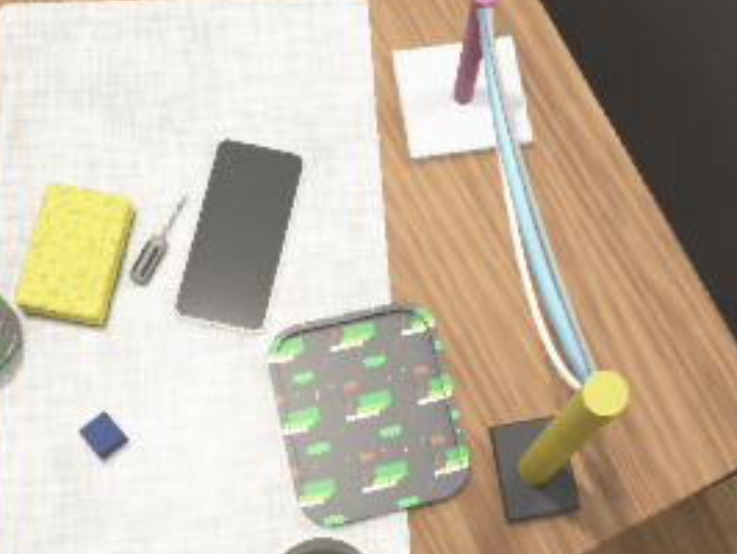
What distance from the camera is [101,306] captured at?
46.06 inches

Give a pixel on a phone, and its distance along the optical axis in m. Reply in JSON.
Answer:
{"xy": [239, 236], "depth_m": 1.214}

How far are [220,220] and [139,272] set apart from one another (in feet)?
0.257

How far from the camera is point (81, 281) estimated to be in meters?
1.173

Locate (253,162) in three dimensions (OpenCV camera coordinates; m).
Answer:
(-0.096, -0.097, 1.231)

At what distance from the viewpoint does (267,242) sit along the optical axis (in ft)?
3.979

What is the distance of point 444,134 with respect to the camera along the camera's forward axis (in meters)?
1.236

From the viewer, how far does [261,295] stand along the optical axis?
1.201 metres

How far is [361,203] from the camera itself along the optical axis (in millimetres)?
1232

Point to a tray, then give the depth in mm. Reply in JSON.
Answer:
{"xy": [367, 414], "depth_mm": 1182}

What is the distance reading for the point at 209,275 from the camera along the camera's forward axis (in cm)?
120.4

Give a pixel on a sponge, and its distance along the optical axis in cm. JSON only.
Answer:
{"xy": [76, 253], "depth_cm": 117.9}

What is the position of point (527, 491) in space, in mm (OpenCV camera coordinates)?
(127, 172, 1158)

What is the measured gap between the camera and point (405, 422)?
118.1 centimetres
